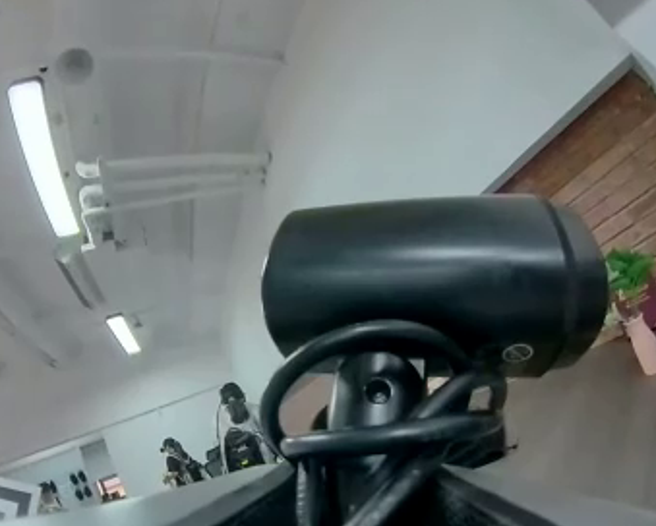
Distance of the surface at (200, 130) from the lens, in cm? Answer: Approximately 214.3 cm
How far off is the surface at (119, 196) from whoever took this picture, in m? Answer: Approximately 1.821 m
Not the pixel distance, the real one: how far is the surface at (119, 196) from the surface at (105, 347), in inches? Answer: Approximately 137.1 in
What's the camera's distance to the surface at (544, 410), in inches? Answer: Approximately 22.4 in
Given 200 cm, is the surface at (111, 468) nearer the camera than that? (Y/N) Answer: N
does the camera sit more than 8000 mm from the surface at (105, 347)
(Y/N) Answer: N
